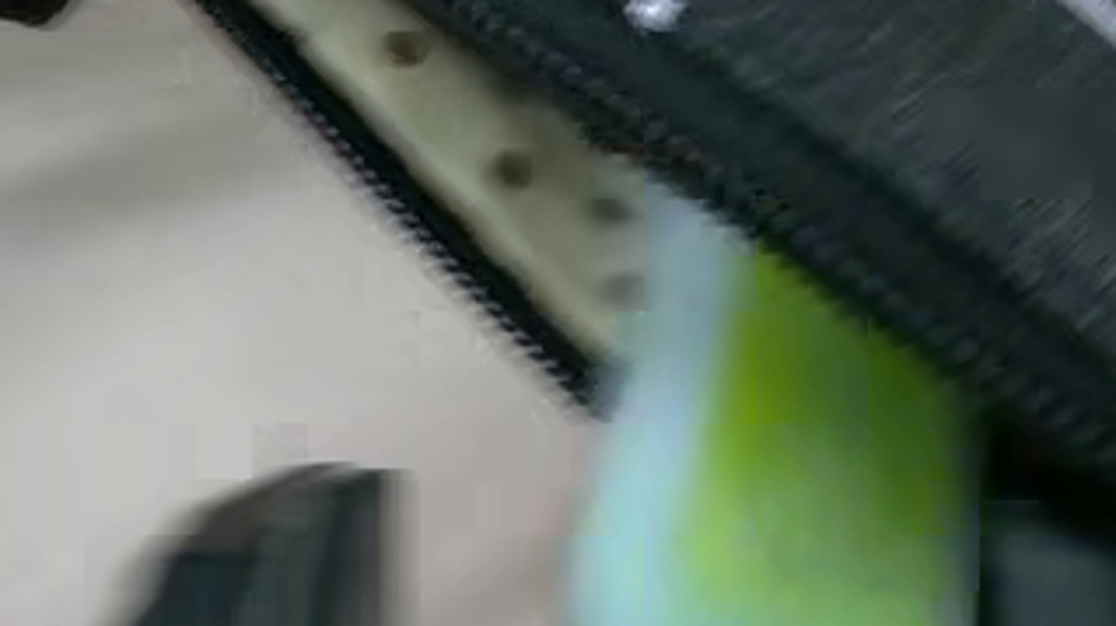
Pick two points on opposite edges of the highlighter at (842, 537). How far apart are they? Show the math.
Physical size ≈ 2.5 cm
Edges: (592, 482), (978, 567)
Apparent size = √((978 − 592)² + (567 − 482)²) = 395 px
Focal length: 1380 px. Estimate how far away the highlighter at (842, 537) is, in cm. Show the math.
Depth = focal length × physical size / apparent size = 1380 × 2.5 / 395 = 8.7 cm
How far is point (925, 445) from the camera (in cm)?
8.9
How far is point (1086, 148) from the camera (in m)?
0.087
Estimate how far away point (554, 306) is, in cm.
10.8
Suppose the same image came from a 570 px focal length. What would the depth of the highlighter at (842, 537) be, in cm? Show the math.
Depth = focal length × physical size / apparent size = 570 × 2.5 / 395 = 3.6 cm
